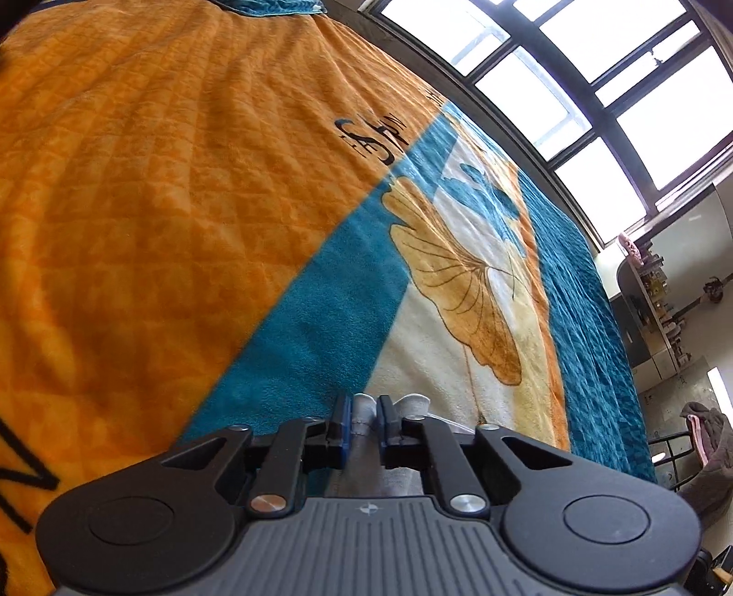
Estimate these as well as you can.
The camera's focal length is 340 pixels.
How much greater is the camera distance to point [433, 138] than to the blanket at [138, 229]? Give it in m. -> 0.41
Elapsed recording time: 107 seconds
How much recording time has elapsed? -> The elapsed recording time is 107 seconds.
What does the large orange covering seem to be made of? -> Soft quilted fabric
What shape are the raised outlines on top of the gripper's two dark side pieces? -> They are round, looking like ovals from this angle.
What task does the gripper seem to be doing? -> Handling or tidying bedding
